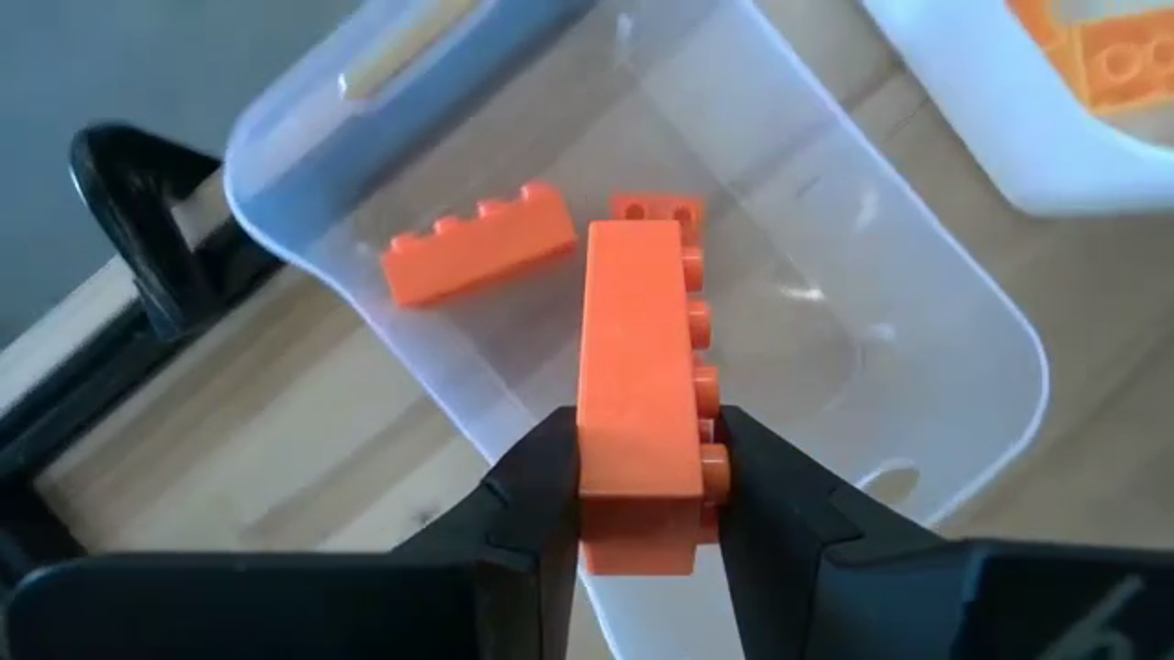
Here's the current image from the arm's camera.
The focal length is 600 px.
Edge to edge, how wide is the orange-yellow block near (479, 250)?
2.2 centimeters
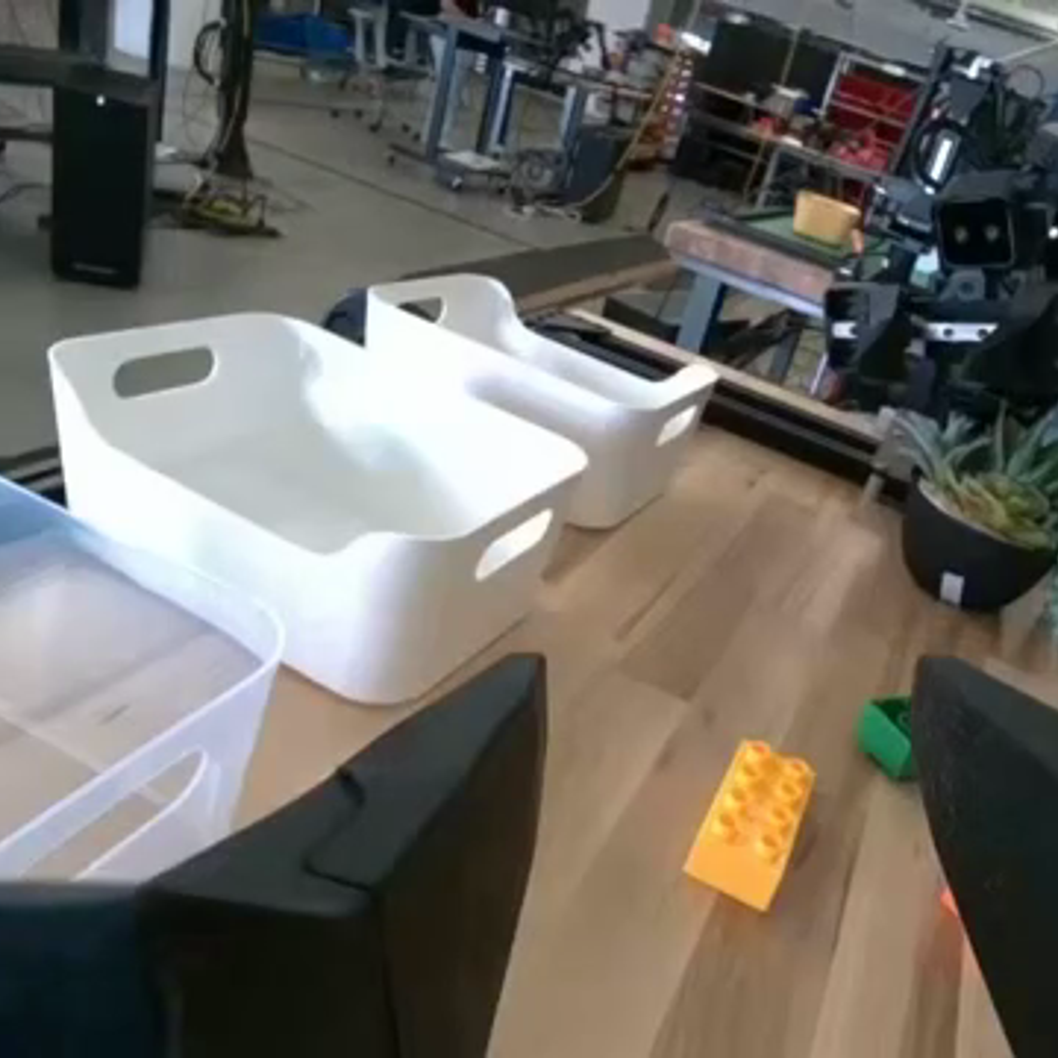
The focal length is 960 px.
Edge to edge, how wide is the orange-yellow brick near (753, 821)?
3.0 centimeters
